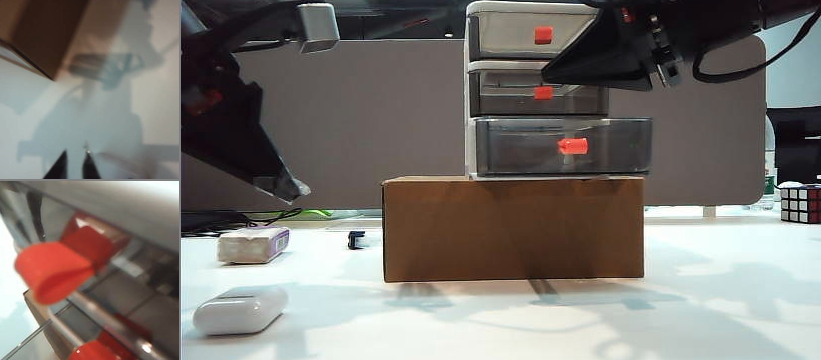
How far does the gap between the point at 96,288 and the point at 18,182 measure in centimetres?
3.8

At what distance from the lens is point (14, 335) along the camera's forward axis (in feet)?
1.171

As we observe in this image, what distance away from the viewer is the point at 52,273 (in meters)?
0.074

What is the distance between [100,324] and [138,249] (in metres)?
0.049

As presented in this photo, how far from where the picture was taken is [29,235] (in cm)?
11.0

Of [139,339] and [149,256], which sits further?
[139,339]

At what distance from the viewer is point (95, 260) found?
7.8 cm

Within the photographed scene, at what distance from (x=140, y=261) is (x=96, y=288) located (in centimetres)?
3.3

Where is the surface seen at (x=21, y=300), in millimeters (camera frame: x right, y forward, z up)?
(-88, 396, -39)

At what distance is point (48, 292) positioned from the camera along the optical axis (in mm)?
76

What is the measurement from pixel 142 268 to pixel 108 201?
1.6cm

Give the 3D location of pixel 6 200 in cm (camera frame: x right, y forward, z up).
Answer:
(-2.8, 10.1, 2.3)

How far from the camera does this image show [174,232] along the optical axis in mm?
47

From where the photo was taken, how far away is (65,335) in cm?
16.2

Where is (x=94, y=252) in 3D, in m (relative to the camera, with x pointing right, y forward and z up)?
(0.001, 0.076, 0.004)

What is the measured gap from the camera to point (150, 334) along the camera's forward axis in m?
0.086

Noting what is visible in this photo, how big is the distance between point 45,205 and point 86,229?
0.016 metres

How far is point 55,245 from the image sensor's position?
3.28 inches

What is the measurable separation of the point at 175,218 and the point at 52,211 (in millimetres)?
41

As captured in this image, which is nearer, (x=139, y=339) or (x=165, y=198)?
(x=165, y=198)
